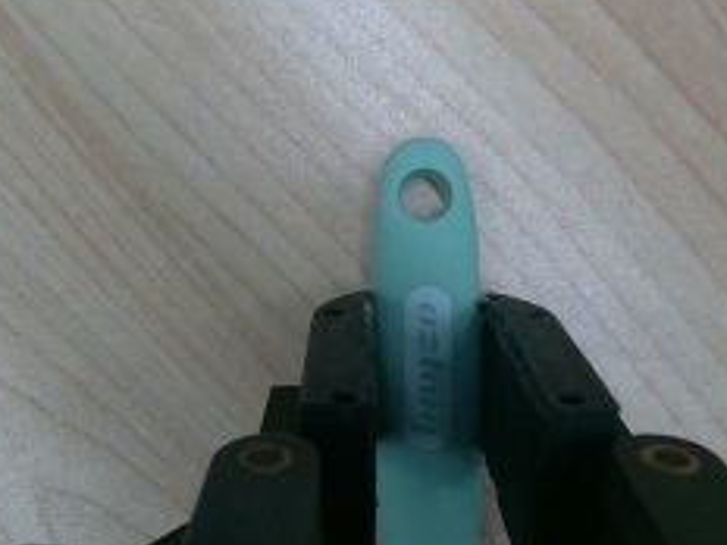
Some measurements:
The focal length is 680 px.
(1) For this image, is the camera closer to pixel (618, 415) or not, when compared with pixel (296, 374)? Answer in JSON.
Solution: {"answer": true}
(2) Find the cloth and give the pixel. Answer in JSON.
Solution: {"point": null}
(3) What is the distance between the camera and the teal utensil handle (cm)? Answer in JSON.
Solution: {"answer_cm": 8.9}
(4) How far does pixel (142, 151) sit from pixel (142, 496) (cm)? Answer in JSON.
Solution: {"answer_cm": 5.6}
